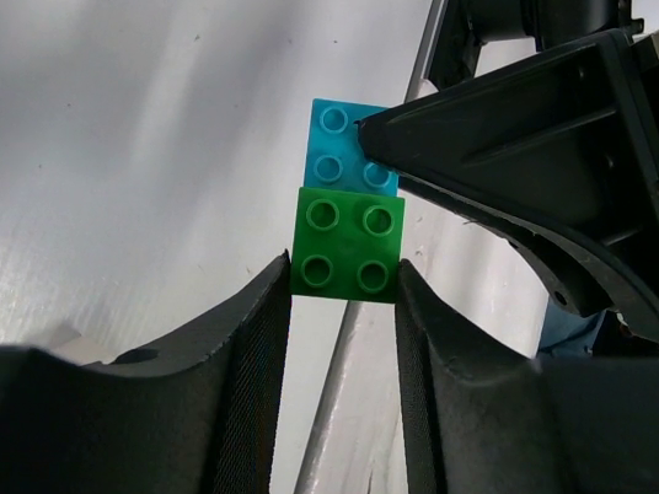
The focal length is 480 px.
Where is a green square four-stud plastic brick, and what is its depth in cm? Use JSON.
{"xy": [348, 231], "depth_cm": 14.1}
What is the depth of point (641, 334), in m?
0.16
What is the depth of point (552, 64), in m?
0.15
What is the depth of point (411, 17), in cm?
41.0
